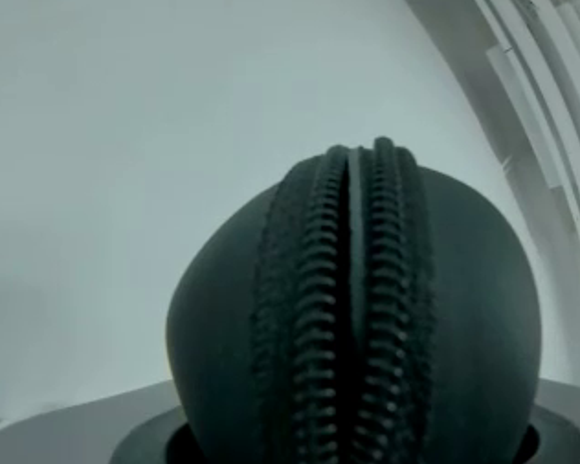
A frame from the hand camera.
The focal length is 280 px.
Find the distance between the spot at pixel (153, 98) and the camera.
55.0 centimetres.
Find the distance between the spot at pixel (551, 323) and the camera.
121.4 centimetres.
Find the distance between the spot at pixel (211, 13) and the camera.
63.9 centimetres.
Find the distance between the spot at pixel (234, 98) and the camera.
63.2 centimetres.
